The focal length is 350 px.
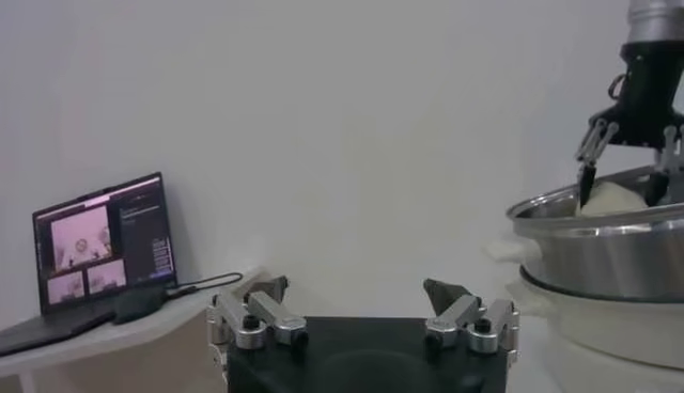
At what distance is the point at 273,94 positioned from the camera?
751 mm

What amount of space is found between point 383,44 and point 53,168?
848mm

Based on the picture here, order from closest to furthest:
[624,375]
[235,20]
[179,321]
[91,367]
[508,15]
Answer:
1. [624,375]
2. [179,321]
3. [508,15]
4. [235,20]
5. [91,367]

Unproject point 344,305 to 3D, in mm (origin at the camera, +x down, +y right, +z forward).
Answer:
(226, 2, 736)

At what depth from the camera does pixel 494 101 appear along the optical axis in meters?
0.666

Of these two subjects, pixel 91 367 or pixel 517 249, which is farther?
pixel 91 367

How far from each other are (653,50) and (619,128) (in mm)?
80

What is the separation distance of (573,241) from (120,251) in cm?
85.8

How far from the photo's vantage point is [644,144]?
385 mm

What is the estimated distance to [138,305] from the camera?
0.522 meters

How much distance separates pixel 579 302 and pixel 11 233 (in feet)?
3.983

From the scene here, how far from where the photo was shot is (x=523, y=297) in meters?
0.388

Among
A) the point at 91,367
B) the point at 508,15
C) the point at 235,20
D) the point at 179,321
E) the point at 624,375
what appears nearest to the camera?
the point at 624,375

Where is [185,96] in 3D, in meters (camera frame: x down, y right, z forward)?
(-0.229, -0.358, 0.791)

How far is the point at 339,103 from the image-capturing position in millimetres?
724

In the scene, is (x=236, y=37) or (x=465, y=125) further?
(x=236, y=37)

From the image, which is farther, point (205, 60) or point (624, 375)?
point (205, 60)

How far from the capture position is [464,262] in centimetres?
68.8

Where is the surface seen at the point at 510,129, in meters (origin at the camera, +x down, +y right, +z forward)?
(-0.129, 0.315, 0.662)

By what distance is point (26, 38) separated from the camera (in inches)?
34.25

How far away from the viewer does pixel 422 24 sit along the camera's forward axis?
0.687 meters

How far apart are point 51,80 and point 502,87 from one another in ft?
3.426

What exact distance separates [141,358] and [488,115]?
3.094ft
